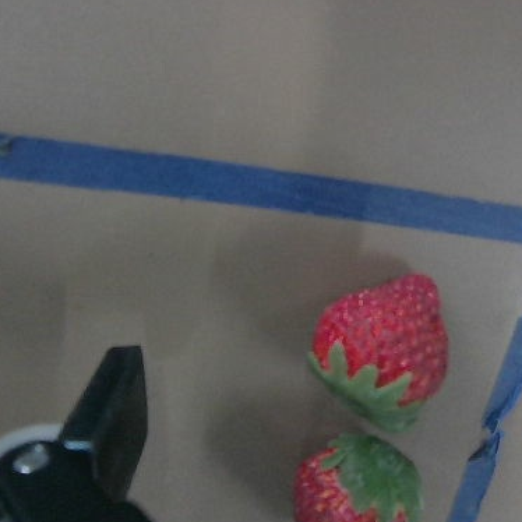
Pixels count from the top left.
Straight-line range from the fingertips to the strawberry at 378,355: 2 cm.
